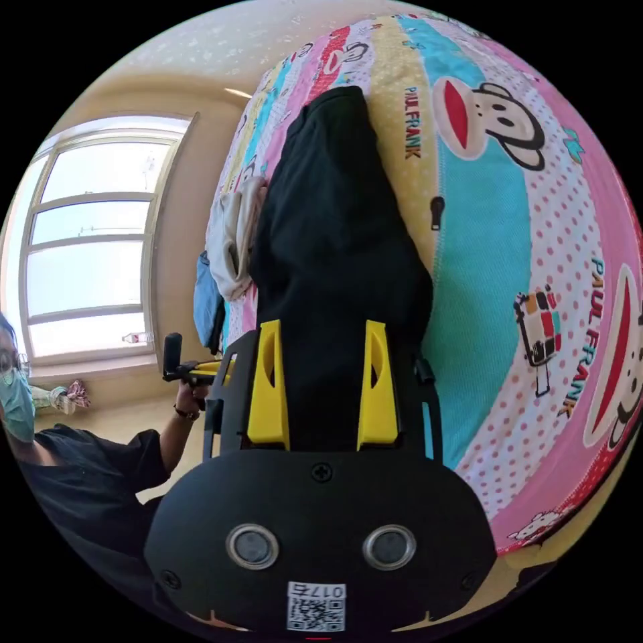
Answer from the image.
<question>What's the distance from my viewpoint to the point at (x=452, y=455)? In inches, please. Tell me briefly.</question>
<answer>From where the picture was taken, the point at (x=452, y=455) is about 6.9 inches away.</answer>
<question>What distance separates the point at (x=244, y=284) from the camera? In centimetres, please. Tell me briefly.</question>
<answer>Looking through the camera, the point at (x=244, y=284) is about 48.8 centimetres away.</answer>
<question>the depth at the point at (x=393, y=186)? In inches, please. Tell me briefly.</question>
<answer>In this image, the depth of the point at (x=393, y=186) is roughly 8.1 inches.</answer>
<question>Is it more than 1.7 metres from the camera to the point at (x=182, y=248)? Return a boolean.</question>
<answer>false</answer>
